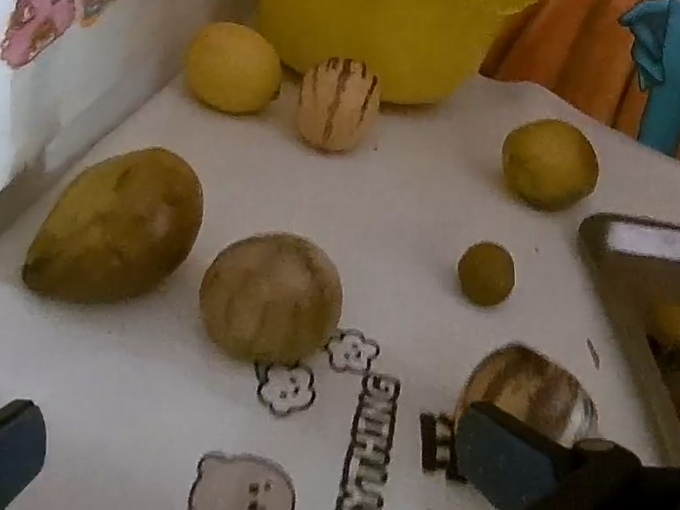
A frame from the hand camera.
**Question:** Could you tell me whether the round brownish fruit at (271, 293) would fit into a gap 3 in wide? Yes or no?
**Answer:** Yes.

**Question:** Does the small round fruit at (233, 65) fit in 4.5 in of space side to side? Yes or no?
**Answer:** Yes.

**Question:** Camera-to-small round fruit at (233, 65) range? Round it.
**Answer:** Close to 15 in.

